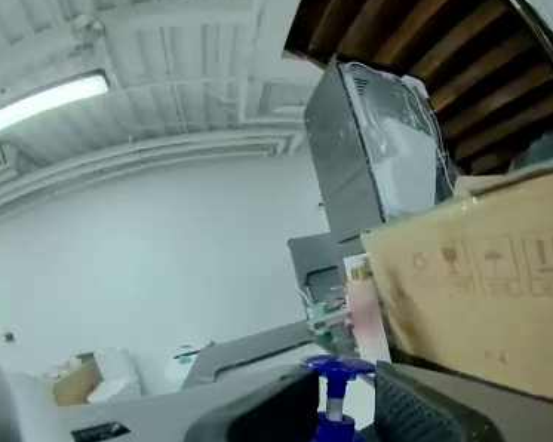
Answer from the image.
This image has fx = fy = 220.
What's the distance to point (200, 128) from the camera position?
Point (200, 128) sits about 269.4 centimeters away.

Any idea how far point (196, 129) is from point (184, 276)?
About 166.2 centimeters apart.

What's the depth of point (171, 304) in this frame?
Estimated at 230.9 centimeters.

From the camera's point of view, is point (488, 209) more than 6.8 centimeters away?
yes

